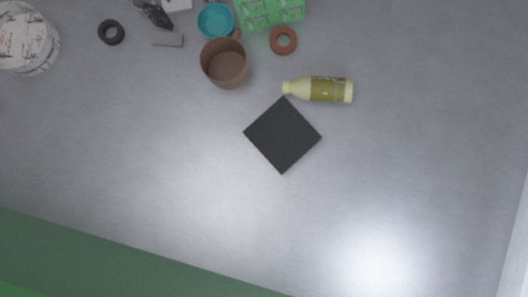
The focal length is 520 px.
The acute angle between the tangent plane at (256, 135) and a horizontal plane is 0 deg.
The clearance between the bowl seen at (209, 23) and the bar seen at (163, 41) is 3.6 centimetres.
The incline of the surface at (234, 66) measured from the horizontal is 0 deg.
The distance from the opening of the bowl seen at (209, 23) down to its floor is 2.1 centimetres.
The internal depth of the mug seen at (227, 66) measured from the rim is 7.6 centimetres.
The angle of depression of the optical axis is 80 deg.
